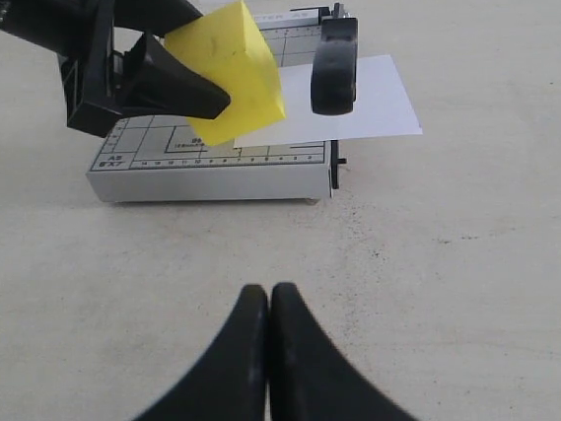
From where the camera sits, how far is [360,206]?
1.139ft

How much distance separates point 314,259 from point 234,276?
53 millimetres

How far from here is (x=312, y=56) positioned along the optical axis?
16.77 inches

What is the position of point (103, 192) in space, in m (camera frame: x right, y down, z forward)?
(-0.133, -0.013, 0.364)

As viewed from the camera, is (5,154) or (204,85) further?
(5,154)

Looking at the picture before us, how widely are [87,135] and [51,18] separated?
0.221m

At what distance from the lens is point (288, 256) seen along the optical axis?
1.063ft

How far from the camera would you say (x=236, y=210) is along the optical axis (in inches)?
14.14

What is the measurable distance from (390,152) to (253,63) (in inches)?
5.41

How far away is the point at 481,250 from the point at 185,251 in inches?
7.61

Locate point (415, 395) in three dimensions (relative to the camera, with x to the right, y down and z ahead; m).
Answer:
(0.068, 0.094, 0.254)

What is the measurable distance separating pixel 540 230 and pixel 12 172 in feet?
1.377

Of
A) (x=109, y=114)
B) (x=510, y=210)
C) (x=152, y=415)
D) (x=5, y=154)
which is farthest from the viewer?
(x=5, y=154)

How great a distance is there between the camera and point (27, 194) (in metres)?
0.402

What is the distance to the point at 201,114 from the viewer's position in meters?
0.307

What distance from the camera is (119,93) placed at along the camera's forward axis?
0.831 feet

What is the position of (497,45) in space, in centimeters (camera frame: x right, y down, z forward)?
(20.8, -15.8, 46.7)

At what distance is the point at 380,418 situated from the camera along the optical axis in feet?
0.219

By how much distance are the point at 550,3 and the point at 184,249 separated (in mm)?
461

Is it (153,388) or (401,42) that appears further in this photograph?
(401,42)

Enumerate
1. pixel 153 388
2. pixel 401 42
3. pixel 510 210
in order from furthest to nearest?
1. pixel 401 42
2. pixel 510 210
3. pixel 153 388

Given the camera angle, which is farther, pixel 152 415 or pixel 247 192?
pixel 247 192

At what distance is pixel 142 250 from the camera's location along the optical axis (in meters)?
0.343
